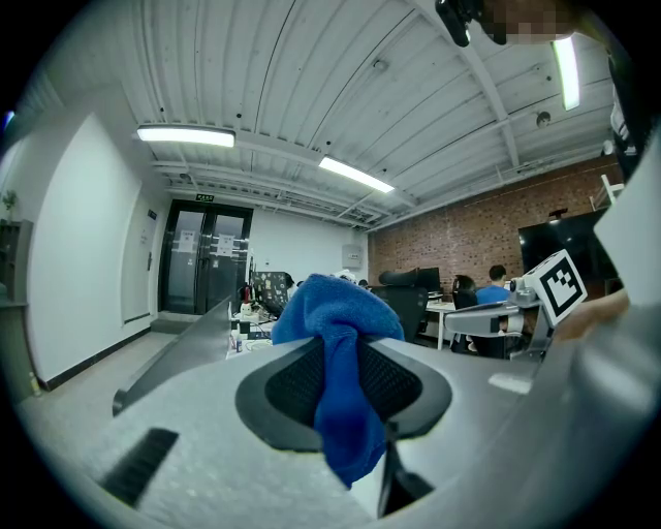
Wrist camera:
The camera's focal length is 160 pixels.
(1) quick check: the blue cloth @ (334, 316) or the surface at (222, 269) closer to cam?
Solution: The blue cloth @ (334, 316) is nearer.
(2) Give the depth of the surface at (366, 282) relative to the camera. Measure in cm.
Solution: Somewhere near 356.9 cm.
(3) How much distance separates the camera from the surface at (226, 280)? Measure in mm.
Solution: I'd estimate 2909 mm.
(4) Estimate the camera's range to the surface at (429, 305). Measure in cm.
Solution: 216.3 cm, roughly.
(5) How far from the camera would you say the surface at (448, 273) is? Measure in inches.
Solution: It's 96.7 in away.
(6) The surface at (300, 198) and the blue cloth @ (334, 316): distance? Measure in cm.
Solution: Estimated: 361.6 cm.
